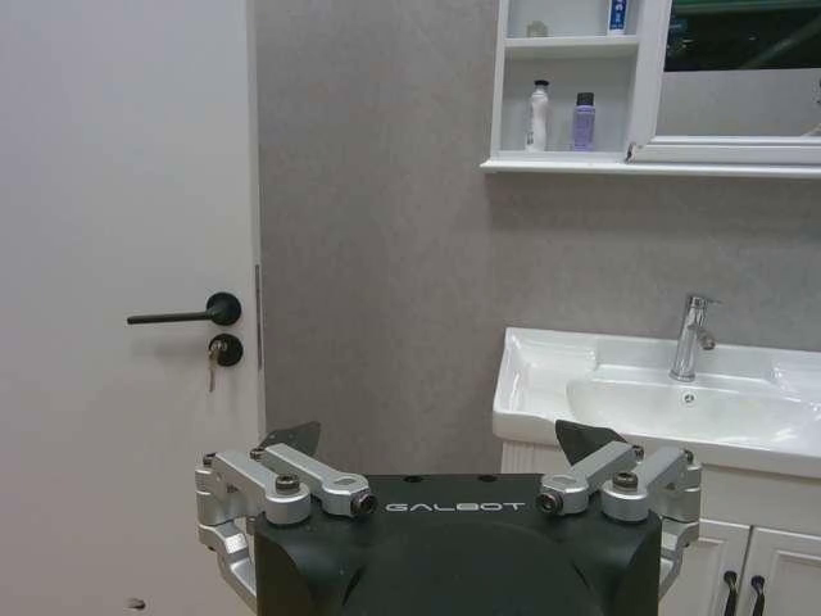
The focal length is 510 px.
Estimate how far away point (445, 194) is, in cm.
122.8
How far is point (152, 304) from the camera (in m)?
0.776
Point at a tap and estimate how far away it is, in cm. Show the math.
Location: (693, 336)
Endpoints: (687, 381), (707, 300)
Size in pixels = √((707 - 687)² + (381 - 300)²) = 83 px
True size ≈ 18.5 cm
Distance = focal length · true size / size in pixels = 510 · 18.5 / 83 = 113.7 cm
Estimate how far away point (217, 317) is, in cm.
75.2
